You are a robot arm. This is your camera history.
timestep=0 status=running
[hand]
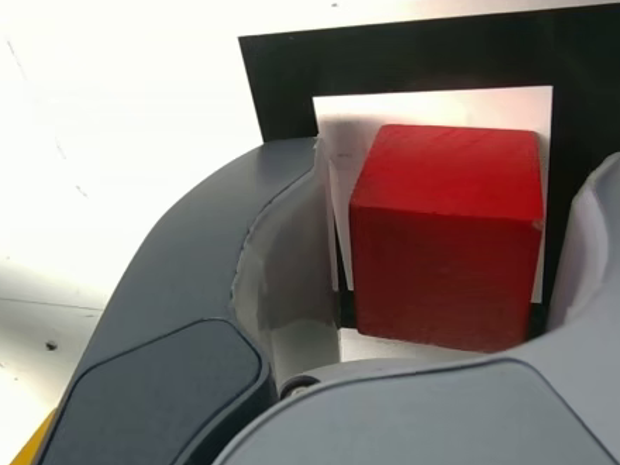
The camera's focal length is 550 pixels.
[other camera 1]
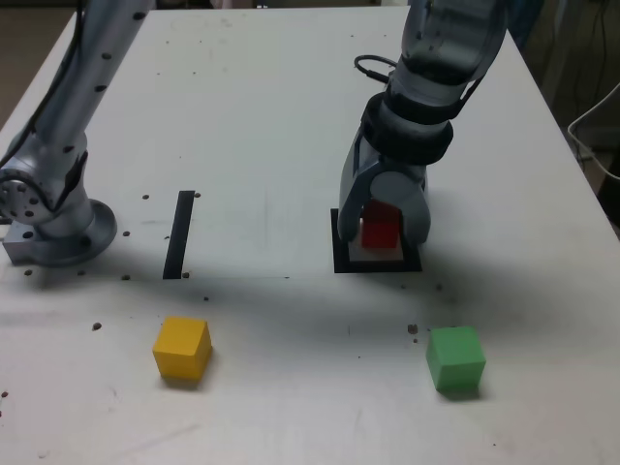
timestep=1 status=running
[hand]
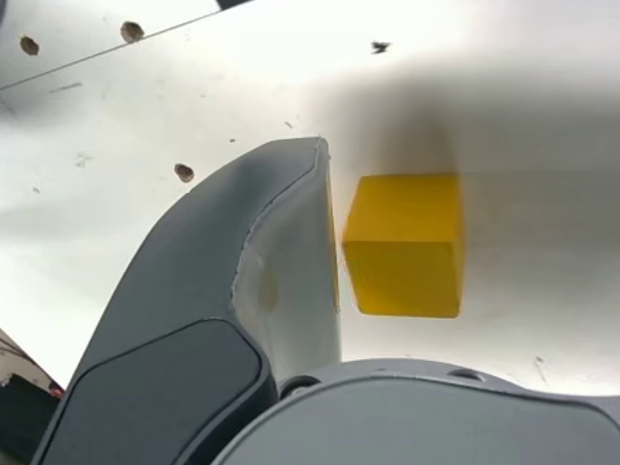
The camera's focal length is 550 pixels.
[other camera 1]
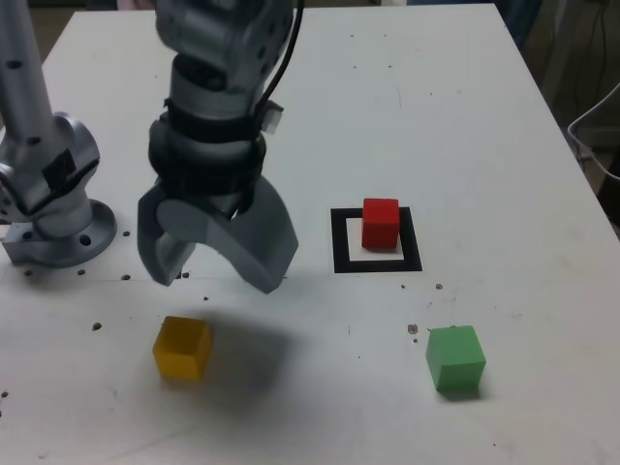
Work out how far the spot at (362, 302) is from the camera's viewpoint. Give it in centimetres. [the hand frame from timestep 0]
Roughly 13.2 cm.
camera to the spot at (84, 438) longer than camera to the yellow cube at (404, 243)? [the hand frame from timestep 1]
No.
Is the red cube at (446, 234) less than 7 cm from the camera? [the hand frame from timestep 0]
No.
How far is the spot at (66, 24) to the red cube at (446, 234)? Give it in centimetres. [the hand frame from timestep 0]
Roughly 12.6 cm.
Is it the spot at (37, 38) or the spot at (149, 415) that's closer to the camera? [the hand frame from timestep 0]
The spot at (149, 415).
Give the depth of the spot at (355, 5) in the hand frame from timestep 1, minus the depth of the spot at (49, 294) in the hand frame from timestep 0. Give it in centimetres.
-6.6 cm.
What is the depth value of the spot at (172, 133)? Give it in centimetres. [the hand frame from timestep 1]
Roughly 23.7 cm.
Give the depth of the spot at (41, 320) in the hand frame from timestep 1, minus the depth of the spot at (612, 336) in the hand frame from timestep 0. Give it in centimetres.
31.5 cm.
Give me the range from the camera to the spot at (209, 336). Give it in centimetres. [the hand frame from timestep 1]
Roughly 7.5 cm.
